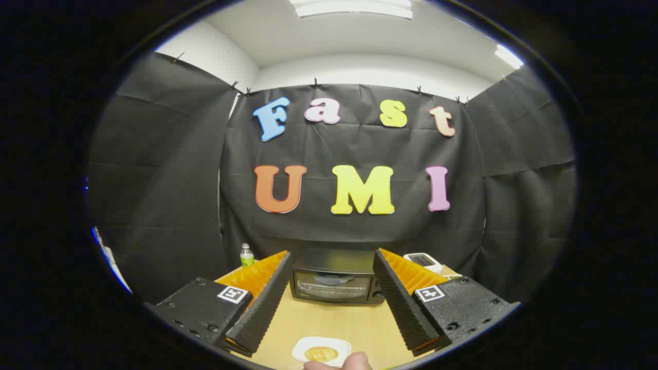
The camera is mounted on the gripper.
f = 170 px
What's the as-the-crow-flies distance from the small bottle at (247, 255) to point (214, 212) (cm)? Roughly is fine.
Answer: approx 44 cm
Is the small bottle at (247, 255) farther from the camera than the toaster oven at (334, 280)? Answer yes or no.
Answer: Yes.
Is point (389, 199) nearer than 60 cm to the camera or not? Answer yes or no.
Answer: No.
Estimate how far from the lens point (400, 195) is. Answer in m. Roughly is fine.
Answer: It's roughly 0.88 m from the lens.
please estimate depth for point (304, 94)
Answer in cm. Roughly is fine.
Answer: It's about 100 cm away.
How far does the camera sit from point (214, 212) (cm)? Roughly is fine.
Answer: Approximately 80 cm.
